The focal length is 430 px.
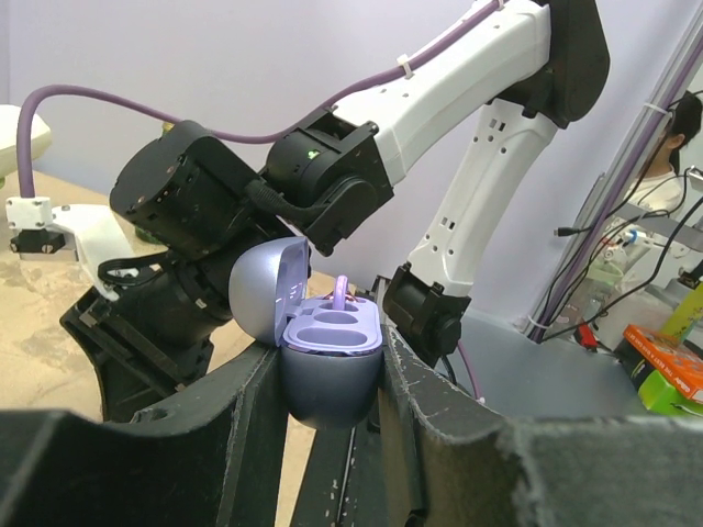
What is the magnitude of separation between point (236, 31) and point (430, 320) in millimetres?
558

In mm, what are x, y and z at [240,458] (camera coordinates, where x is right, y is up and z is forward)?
(-22, -36, 80)

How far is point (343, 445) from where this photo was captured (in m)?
0.427

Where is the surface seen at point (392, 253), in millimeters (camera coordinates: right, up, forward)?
(63, 26, 791)

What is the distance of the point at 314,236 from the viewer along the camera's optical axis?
276 mm

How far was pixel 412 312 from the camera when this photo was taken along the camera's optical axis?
0.459 m

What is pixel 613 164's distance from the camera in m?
0.672

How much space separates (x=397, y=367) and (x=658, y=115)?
0.719m

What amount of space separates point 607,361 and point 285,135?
0.762m

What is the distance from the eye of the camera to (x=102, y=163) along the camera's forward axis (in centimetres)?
78.5

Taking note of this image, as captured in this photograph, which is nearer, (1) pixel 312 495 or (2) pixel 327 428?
(2) pixel 327 428

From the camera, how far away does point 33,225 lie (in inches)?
10.27

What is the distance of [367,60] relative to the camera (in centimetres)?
67.1

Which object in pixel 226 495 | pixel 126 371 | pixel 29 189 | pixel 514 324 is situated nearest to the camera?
pixel 226 495

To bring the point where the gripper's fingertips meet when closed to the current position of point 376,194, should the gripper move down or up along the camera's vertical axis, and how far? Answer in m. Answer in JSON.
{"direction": "up", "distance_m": 0.073}

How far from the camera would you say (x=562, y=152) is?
68.4 cm

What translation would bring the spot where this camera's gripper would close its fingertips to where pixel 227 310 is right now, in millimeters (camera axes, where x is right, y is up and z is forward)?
(-81, -5, 143)

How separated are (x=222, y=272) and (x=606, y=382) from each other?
2.287 ft

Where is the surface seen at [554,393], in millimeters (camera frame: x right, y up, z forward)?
(290, -188, 631)

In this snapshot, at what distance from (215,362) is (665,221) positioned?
72.2 cm

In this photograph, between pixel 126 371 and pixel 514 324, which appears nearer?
pixel 126 371

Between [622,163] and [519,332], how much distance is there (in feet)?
1.077

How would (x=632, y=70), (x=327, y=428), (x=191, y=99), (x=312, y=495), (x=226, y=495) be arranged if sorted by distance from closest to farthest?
1. (x=226, y=495)
2. (x=327, y=428)
3. (x=312, y=495)
4. (x=632, y=70)
5. (x=191, y=99)

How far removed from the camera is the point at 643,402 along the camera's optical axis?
27.06 inches

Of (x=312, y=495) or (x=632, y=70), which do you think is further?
(x=632, y=70)

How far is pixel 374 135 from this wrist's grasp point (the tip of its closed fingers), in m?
0.174

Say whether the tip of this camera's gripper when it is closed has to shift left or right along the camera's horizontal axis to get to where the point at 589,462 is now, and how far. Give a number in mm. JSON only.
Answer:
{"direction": "right", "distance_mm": 25}
